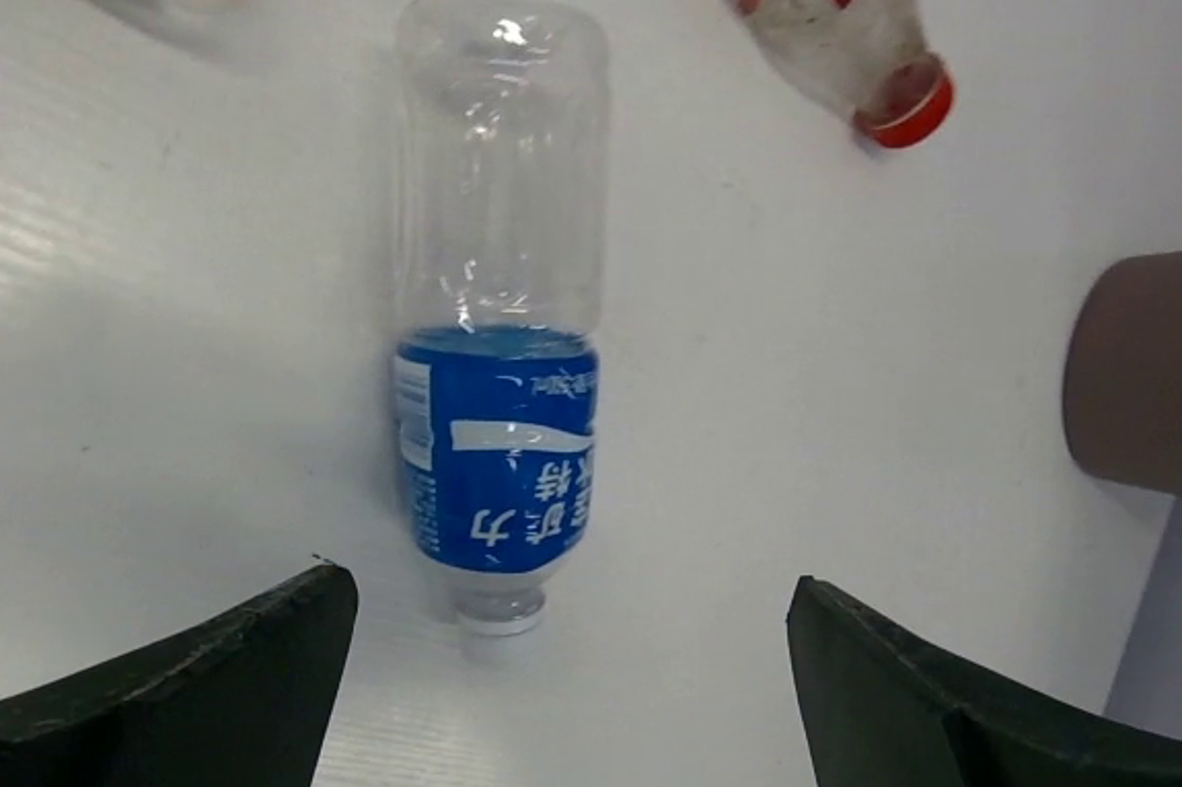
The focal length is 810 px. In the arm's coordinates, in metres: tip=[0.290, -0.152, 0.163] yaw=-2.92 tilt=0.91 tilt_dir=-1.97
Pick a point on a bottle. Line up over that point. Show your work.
Bottle: pixel (506, 77)
Spot straight below the gripper: (314, 481)
Offset right in the picture ≈ 0.072 m
Offset up in the picture ≈ 0.138 m
Picture right, in the arm's axes = (cos(yaw), sin(yaw)) = (cos(-2.92), sin(-2.92)) = (-0.976, -0.220)
Picture up, in the arm's axes = (-sin(yaw), cos(yaw)) = (0.220, -0.976)
Move = offset right × picture right + offset up × picture up = 0.072 × (-0.976, -0.220) + 0.138 × (0.220, -0.976) = (-0.040, -0.151) m
Target = tip + move = (0.290, -0.152) + (-0.040, -0.151) = (0.250, -0.303) m
Distance to move = √((-0.040)² + (-0.151)²) = 0.156 m
Lined up to begin with (within 0.02 m)? 0.156 ≥ 0.02, so no
